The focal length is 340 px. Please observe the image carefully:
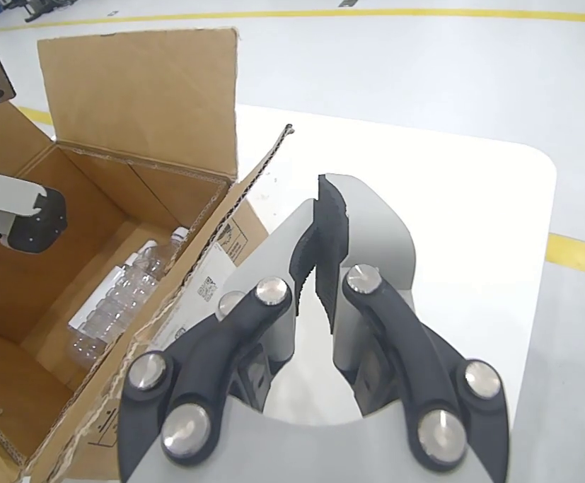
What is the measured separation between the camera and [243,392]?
8.1 centimetres

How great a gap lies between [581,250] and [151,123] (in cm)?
107.0

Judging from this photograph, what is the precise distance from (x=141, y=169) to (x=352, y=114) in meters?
1.221

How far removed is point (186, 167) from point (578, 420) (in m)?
0.895

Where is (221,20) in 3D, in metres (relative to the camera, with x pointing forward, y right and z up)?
(2.397, -0.550, 1.657)

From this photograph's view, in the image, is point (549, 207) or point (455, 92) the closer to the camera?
point (549, 207)

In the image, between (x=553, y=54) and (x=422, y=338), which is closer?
(x=422, y=338)

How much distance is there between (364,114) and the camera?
4.584 ft

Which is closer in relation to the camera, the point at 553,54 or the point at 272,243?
the point at 272,243

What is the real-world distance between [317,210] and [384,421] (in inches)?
2.74

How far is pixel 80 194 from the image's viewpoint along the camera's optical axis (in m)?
0.461

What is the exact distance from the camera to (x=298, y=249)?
0.340ft

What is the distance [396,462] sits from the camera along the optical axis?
0.183 feet

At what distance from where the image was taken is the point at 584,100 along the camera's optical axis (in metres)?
1.115

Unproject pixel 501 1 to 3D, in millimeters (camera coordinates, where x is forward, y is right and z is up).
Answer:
(1638, 1197, 1377)

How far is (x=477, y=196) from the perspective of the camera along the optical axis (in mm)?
378

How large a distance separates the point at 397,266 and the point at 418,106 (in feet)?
4.789

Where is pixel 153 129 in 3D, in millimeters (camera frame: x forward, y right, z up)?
(339, -139, 112)

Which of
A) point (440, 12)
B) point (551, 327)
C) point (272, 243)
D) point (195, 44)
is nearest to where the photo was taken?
point (272, 243)

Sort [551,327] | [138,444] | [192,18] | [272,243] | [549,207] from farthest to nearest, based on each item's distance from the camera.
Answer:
[192,18] > [551,327] > [549,207] > [272,243] > [138,444]

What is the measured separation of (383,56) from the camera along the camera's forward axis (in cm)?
161.5

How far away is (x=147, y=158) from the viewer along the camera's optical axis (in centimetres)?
36.4

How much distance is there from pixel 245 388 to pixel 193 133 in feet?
0.928
